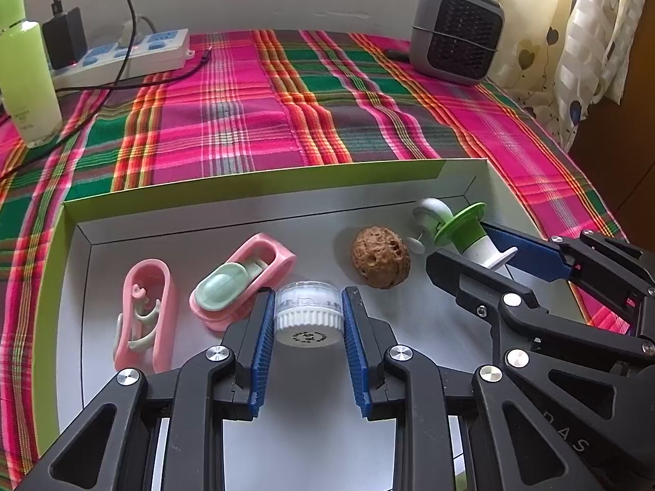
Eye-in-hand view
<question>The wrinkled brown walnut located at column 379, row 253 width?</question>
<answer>2.5cm or so.</answer>
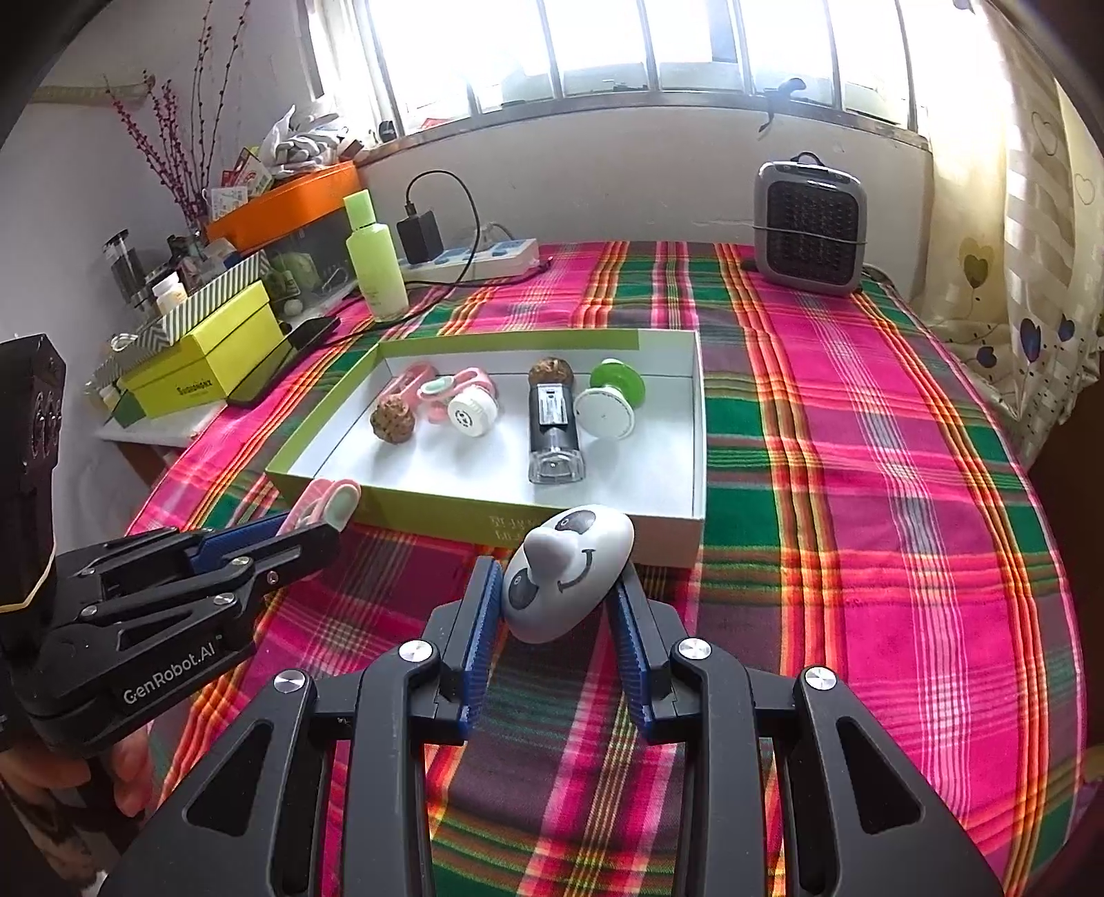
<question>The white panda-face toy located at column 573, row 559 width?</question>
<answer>2.6cm or so.</answer>
